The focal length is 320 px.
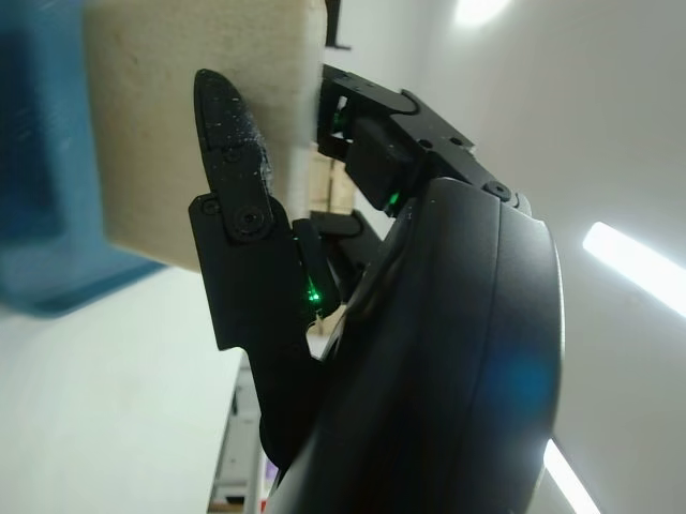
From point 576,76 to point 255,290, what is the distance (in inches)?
115.98

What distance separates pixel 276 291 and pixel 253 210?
20 millimetres

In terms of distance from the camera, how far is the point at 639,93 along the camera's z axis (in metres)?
1.807

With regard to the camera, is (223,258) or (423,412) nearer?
(423,412)

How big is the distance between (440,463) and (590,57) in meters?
2.955

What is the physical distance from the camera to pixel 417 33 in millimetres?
3101

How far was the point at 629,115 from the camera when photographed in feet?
6.072

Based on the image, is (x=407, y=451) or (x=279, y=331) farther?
(x=279, y=331)

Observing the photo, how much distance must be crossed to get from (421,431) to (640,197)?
247.1 cm

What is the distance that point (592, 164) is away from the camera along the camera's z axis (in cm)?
204.6

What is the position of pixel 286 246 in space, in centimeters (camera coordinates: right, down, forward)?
(-1.1, -0.1, 7.6)

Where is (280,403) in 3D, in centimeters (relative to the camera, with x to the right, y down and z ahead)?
(-1.1, 3.2, 6.8)

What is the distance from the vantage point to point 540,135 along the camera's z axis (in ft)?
7.851

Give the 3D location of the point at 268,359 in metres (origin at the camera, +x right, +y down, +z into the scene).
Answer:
(-0.014, 0.023, 0.070)

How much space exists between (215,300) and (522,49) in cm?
335.8

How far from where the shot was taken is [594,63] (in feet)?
6.725

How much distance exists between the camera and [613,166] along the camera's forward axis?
192.4 centimetres

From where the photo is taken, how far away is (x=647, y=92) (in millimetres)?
1763

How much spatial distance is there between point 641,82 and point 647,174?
543 mm

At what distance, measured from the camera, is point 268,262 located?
74 mm
